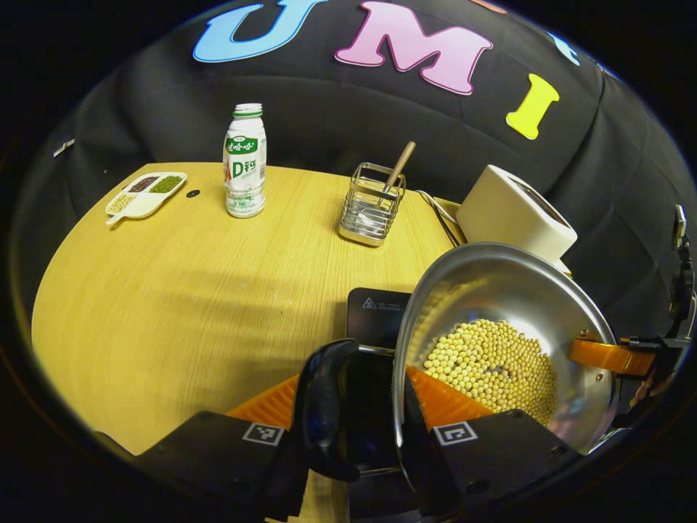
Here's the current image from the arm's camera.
Please report the distance between the lens and the round stainless-steel pot located at (520, 291).
a: 4.2 cm b: 19.8 cm c: 7.0 cm d: 11.8 cm
b
Which one's nearer, point (504, 406) or point (236, 257)?
a: point (504, 406) b: point (236, 257)
a
If I'm looking through this camera, how far away is point (237, 115)?
a: 22.1 cm b: 39.0 cm
a
Now find how far point (356, 192) is from the round stainless-steel pot located at (520, 291).
a: 85.6 cm b: 48.5 cm c: 27.4 cm d: 15.5 cm
c
How far into the scene is point (260, 228), counting from the camera?
a: 33.5 cm b: 17.2 cm c: 8.8 cm
a
